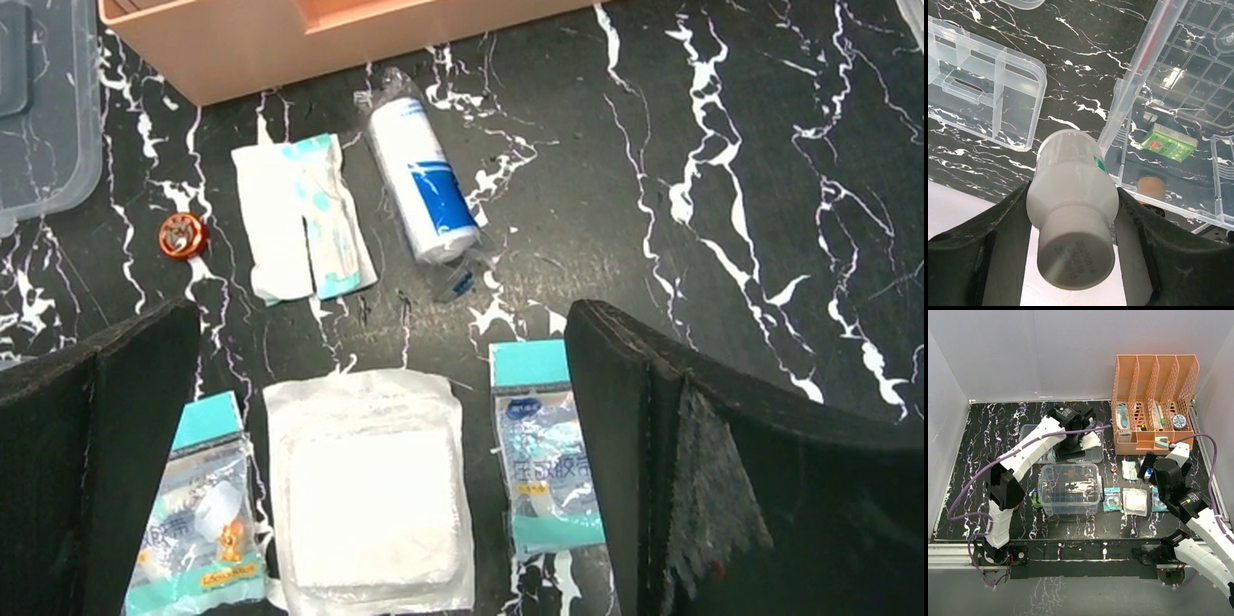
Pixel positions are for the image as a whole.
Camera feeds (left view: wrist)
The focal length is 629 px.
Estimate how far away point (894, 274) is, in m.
0.295
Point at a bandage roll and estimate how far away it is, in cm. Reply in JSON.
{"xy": [422, 179], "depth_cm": 30.3}
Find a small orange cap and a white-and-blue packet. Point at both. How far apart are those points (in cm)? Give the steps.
Small orange cap: at (184, 236), depth: about 33.8 cm
White-and-blue packet: at (304, 216), depth: about 33.3 cm
Gap in the image plane: about 6.7 cm
Depth gap = 33.8 - 33.3 = 0.5 cm
Straight-line distance = sqrt(gap in the image plane^2 + depth gap^2) = sqrt(6.7^2 + 0.5^2) = 6.7 cm
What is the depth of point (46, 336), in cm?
34.3
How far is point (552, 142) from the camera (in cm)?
33.1
